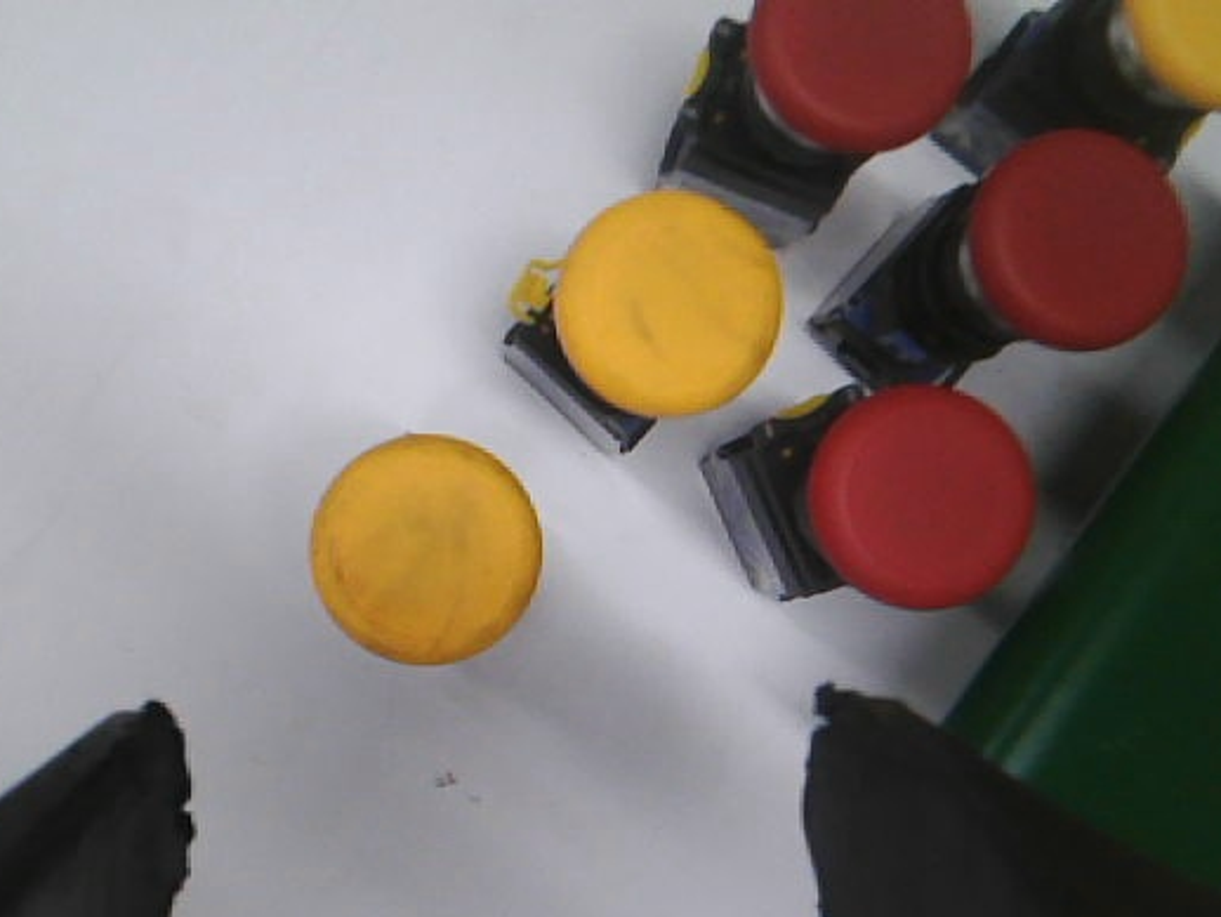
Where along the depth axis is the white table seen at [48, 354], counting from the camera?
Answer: The depth is 0.257 m.
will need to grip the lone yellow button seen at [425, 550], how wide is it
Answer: I'd say 0.039 m.
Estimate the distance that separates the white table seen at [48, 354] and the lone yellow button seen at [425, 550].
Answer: ~0.116 m
